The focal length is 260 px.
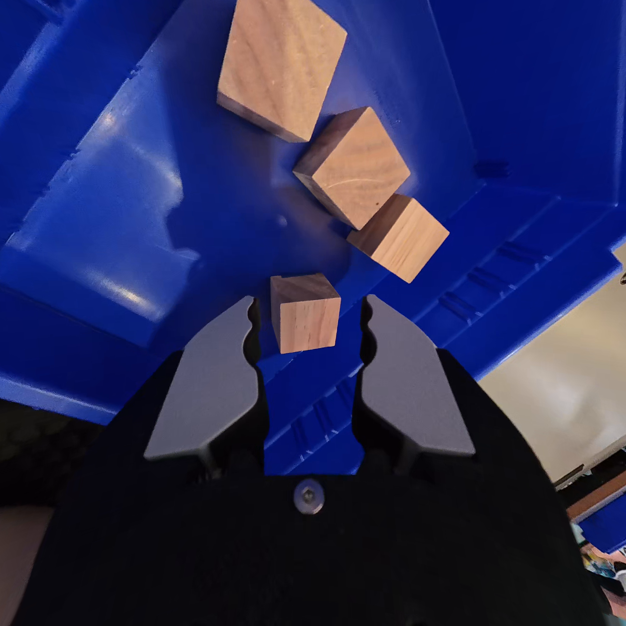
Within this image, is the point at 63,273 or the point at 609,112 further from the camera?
the point at 63,273

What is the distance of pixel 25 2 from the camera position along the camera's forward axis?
63mm

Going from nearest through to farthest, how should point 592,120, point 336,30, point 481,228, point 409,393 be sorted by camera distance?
point 409,393 → point 336,30 → point 592,120 → point 481,228

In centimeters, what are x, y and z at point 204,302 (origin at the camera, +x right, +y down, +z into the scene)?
(-7.4, -0.7, 18.0)

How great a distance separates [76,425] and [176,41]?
0.232m

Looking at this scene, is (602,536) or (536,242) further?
(602,536)

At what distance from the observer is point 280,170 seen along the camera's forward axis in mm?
152

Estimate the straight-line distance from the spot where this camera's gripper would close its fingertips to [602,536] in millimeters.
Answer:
1757

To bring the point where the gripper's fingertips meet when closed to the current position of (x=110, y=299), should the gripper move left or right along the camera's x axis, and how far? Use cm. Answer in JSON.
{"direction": "left", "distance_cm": 12.3}

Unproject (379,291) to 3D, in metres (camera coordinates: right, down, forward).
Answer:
(0.053, -0.017, 0.210)

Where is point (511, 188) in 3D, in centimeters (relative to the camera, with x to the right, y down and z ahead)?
(13.6, -8.5, 18.0)

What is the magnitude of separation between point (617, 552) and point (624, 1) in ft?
9.626

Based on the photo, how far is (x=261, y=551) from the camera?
0.043 m

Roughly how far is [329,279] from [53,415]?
8.12 inches

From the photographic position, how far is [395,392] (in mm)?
76

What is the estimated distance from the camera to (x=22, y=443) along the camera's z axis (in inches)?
6.90

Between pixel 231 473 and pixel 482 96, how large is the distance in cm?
21.5

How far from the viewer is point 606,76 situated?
0.347 ft

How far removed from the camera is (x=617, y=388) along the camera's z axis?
64.2 cm

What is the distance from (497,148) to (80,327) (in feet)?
0.930

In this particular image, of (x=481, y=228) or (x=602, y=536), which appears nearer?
(x=481, y=228)

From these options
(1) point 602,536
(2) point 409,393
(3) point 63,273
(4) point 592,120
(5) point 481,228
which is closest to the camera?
(2) point 409,393

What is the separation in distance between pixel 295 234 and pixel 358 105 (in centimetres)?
7.9

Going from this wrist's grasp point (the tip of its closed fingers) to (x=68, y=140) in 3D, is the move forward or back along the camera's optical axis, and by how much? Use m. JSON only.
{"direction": "back", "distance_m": 0.032}

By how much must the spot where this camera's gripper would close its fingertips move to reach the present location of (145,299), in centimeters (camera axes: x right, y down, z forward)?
(-10.5, -0.3, 2.2)

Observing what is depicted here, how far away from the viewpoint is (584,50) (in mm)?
105

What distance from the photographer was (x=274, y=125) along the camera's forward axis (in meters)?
0.113
